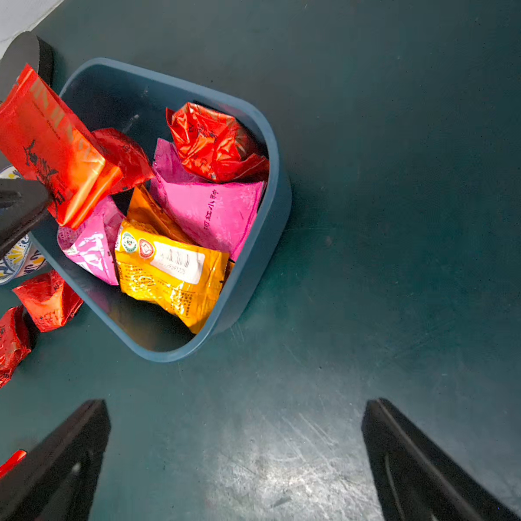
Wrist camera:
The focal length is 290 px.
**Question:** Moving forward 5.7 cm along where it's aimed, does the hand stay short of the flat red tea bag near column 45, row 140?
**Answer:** Yes

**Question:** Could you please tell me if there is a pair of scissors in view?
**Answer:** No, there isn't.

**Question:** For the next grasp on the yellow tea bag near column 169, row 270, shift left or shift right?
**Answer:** Left

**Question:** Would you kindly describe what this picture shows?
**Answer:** A blue container holding red, pink and yellow packets sits on a dark green surface, with more red packets and part of a patterned item to its left and black gripper parts at the edges.

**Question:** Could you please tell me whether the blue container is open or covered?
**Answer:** Open at the top

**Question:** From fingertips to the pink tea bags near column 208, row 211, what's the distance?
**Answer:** 13.8 cm

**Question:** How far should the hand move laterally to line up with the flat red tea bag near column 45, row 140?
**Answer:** Left 11.3 cm

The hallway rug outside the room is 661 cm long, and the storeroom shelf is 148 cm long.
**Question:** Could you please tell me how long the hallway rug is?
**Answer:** The hallway rug is 661 cm long.

